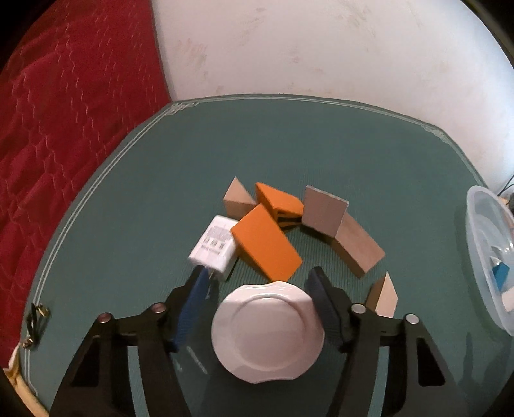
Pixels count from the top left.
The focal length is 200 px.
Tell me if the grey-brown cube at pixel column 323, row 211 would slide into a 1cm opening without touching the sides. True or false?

False.

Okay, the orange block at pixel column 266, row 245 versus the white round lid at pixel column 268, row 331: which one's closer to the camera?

The white round lid.

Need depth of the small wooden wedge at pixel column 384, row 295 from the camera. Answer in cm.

10cm.

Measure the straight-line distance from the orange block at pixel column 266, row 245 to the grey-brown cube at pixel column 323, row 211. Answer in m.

0.05m.

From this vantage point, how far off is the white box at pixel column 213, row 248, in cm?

14cm.

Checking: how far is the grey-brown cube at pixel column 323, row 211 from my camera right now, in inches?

5in.

